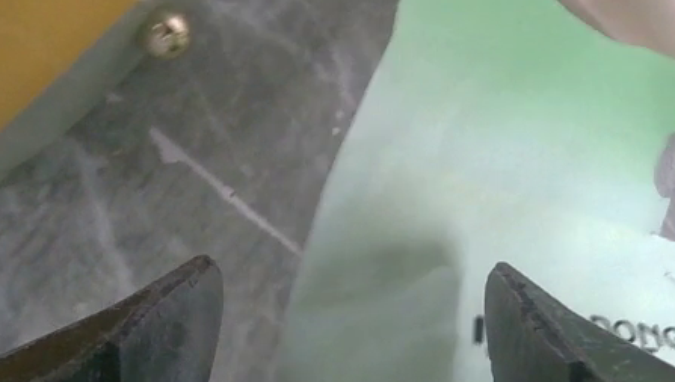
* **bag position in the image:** x=496, y=132
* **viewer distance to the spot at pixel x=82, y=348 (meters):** 0.094
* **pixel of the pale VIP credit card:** No pale VIP credit card in view.
